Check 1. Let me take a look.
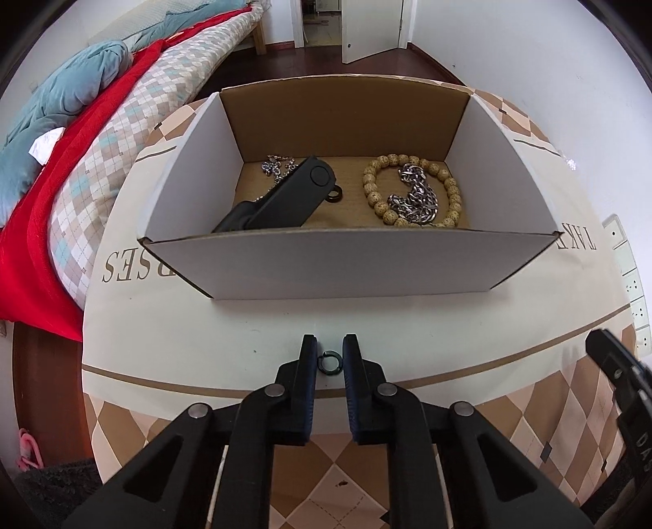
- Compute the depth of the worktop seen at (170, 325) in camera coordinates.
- about 13.5 cm
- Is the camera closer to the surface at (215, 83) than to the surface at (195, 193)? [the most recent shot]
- no
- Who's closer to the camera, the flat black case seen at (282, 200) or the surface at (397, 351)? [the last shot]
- the flat black case seen at (282, 200)
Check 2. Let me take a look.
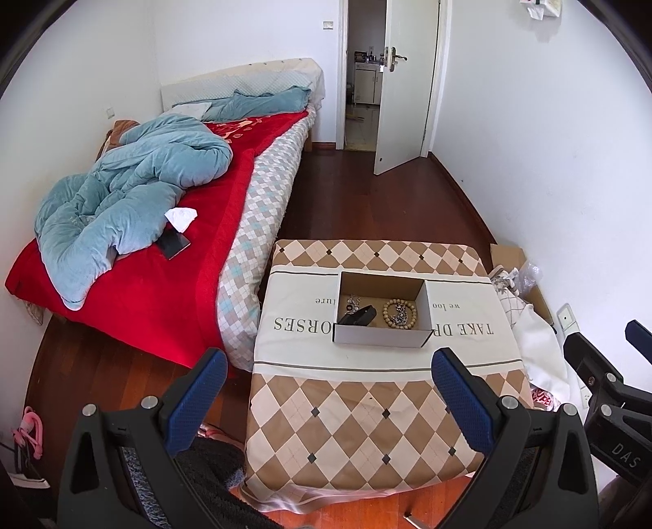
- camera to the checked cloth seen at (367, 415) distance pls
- about 37.5 cm
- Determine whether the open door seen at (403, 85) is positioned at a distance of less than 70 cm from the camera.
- no
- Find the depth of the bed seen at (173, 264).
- about 52.0 cm
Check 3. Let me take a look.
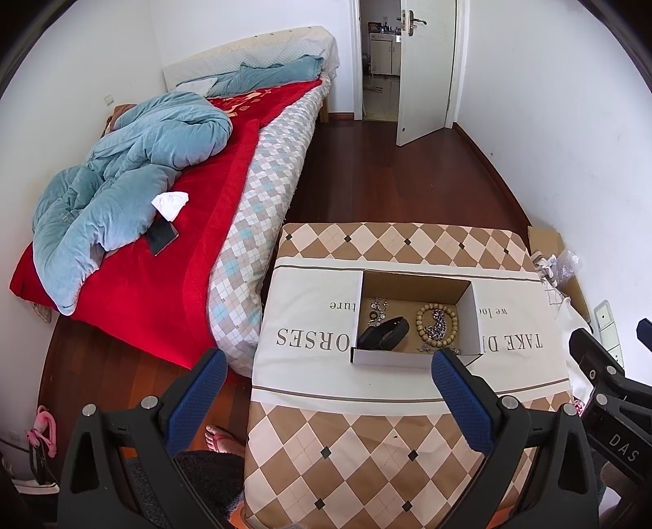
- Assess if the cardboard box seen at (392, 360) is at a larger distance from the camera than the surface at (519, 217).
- no
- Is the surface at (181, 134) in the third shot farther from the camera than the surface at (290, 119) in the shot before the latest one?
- no
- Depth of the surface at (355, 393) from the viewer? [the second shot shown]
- about 40.2 cm
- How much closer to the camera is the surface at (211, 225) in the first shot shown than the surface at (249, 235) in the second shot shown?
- 51.4 cm
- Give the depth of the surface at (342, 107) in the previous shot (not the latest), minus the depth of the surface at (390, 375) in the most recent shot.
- 157.4 cm
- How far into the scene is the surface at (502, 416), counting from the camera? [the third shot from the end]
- about 10.7 cm
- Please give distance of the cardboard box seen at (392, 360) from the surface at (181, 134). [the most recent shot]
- about 77.3 cm
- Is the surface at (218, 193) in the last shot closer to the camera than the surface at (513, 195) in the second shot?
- yes
